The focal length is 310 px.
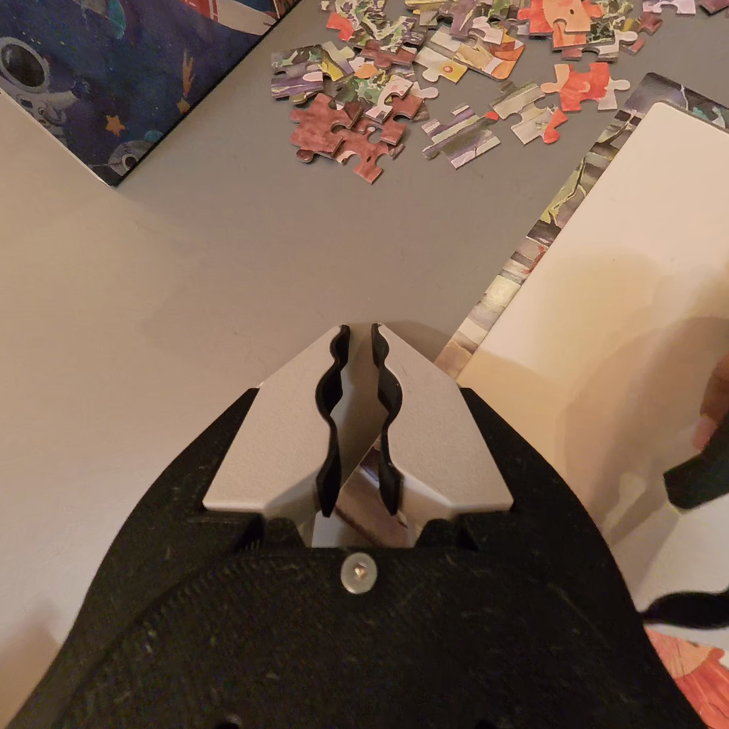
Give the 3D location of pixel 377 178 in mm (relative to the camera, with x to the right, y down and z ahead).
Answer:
(7, -104, 171)

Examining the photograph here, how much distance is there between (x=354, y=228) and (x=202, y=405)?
4.70 inches

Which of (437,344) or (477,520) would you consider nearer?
(477,520)

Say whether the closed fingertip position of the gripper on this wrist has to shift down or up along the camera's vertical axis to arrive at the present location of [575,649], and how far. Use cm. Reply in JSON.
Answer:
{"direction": "down", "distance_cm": 5.4}

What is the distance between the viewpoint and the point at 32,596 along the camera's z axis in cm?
13.2

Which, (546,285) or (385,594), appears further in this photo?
(546,285)

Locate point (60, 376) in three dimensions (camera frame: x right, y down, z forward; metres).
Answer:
(-0.151, 0.006, 0.151)

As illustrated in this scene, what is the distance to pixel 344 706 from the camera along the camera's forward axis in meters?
0.038

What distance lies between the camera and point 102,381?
0.151 m

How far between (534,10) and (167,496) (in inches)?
12.22

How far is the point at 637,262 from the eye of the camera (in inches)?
6.17

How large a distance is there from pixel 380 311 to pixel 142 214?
143 mm

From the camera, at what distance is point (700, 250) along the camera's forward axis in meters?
0.157

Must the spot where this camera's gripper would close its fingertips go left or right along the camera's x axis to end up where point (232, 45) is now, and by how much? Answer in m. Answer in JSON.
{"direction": "left", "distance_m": 0.078}

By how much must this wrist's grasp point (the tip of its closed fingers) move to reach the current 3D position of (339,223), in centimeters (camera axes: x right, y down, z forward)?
(-1.4, -6.2, 1.3)

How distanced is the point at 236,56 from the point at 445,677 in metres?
0.284

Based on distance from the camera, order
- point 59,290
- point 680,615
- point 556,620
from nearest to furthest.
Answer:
point 556,620
point 680,615
point 59,290

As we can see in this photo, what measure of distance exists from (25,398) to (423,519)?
197 millimetres

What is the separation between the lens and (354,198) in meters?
0.169

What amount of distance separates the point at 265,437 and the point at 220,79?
0.753 feet

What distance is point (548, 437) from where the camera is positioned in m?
0.141

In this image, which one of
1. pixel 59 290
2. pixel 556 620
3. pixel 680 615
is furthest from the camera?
pixel 59 290

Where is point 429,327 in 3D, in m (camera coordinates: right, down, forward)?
(0.033, -0.018, 0.153)

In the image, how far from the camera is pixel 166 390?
0.149 meters

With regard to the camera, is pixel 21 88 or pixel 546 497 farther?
pixel 21 88

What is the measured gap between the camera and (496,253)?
0.160 m

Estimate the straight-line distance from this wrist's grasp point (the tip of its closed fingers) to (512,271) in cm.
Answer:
8.3
